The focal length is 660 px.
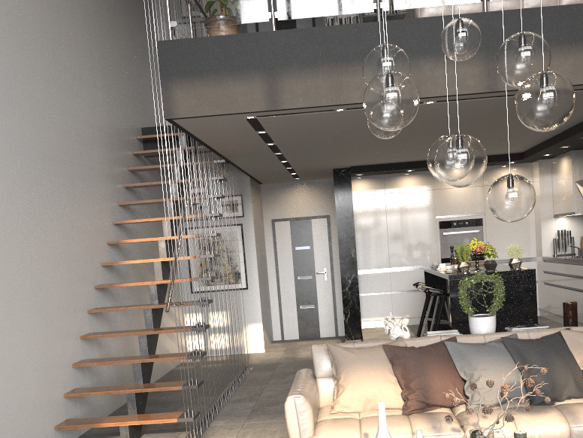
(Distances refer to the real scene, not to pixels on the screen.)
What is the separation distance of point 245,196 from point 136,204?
253cm

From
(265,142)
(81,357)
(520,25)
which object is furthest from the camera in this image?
(265,142)

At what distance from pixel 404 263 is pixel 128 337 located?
173 inches

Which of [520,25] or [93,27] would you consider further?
[93,27]

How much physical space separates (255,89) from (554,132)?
397cm

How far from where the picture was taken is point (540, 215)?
9.50m

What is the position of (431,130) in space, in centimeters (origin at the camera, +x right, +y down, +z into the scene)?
(145, -90, 691)

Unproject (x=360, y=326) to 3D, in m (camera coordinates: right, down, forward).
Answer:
(1.02, 1.58, 9.61)

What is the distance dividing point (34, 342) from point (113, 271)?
6.54 ft

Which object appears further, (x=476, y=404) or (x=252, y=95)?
(x=252, y=95)

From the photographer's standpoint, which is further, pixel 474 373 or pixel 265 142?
pixel 265 142

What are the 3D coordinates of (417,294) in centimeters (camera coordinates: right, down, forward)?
(192, 114, 989)

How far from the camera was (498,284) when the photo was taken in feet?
16.8

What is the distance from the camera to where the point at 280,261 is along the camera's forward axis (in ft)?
36.5

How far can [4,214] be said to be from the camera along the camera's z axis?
5.14 meters

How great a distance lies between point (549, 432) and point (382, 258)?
615cm

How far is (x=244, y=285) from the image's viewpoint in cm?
997

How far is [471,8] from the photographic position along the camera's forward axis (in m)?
5.39

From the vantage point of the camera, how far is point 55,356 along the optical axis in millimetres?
5644

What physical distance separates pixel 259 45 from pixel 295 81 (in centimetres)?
39

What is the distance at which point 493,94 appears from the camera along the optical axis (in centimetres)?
535

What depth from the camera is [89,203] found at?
6833mm

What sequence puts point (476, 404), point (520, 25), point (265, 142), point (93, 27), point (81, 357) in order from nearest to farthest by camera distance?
point (476, 404), point (520, 25), point (81, 357), point (265, 142), point (93, 27)
